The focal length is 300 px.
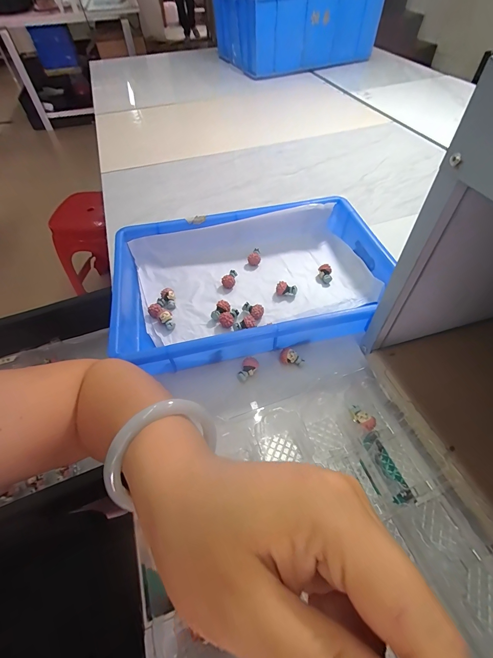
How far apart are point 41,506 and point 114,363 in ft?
1.10

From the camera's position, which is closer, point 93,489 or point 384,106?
point 93,489

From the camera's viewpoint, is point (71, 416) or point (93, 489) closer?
point (71, 416)

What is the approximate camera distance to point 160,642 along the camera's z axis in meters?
0.23

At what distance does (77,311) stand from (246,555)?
0.69m

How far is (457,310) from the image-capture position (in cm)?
36.2

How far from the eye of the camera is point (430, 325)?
0.36 m

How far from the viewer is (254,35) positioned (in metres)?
1.03

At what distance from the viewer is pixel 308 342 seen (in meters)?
0.38

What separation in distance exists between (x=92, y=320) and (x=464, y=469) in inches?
26.99

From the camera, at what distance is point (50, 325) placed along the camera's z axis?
2.125 ft

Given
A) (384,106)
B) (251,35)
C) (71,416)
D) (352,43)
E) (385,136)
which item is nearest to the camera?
(71,416)

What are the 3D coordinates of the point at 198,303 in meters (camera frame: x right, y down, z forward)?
(-0.068, -0.037, 0.433)

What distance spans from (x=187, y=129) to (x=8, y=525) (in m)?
1.27

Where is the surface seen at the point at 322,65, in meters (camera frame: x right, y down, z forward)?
(0.301, -1.037, 1.191)

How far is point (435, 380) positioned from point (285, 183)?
0.52 meters

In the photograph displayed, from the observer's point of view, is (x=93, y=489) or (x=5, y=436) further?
(x=93, y=489)

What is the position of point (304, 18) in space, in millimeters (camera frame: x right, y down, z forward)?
(197, -1050, 1023)

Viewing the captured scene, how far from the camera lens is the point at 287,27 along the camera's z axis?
1.02m

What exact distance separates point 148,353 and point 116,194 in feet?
1.76

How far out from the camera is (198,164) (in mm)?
713

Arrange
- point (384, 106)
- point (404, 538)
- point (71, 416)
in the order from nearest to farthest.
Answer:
point (71, 416) → point (404, 538) → point (384, 106)

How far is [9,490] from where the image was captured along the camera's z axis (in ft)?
1.80
